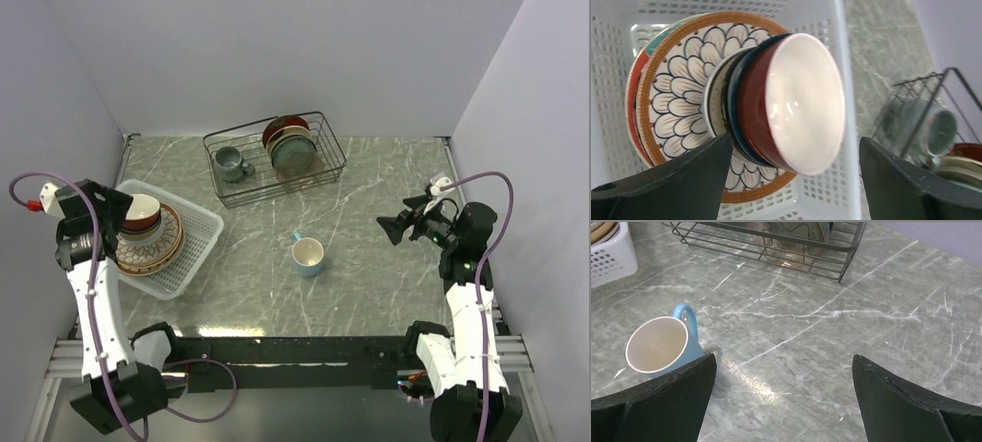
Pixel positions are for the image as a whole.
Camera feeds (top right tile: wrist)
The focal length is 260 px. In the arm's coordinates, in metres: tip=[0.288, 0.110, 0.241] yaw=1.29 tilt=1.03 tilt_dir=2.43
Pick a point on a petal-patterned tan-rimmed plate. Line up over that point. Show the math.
Petal-patterned tan-rimmed plate: pixel (679, 90)
Where the gripper would land: (772, 136)
Gap right in the picture ≈ -0.036 m
Gap up in the picture ≈ 0.037 m
Picture right, in the arm's axes = (cos(yaw), sin(yaw)) = (cos(1.29), sin(1.29)) = (0.277, 0.961)
Picture up, in the arm's axes = (-sin(yaw), cos(yaw)) = (-0.961, 0.277)
Move = gap right · picture right + gap up · picture up = -0.036 · (0.277, 0.961) + 0.037 · (-0.961, 0.277) = (-0.046, -0.024) m
Goal = tip + move = (0.288, 0.110) + (-0.046, -0.024) = (0.242, 0.086) m
Length of the move = √((-0.046)² + (-0.024)²) = 0.052 m
Lined up before moving (within 0.02 m)? 0.052 ≥ 0.02, so no
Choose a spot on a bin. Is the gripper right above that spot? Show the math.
Bin: pixel (842, 168)
Where the gripper would land: (772, 136)
Gap right in the picture ≈ 0.157 m
Gap up in the picture ≈ -0.057 m
Picture right, in the arm's axes = (cos(yaw), sin(yaw)) = (cos(1.29), sin(1.29)) = (0.277, 0.961)
Picture up, in the arm's axes = (-sin(yaw), cos(yaw)) = (-0.961, 0.277)
Move = gap right · picture right + gap up · picture up = 0.157 · (0.277, 0.961) + (-0.057) · (-0.961, 0.277) = (0.098, 0.135) m
Goal = tip + move = (0.288, 0.110) + (0.098, 0.135) = (0.386, 0.245) m
Length of the move = √(0.098² + 0.135²) = 0.167 m
Lined up (within 0.02 m)? 0.167 ≥ 0.02, so no
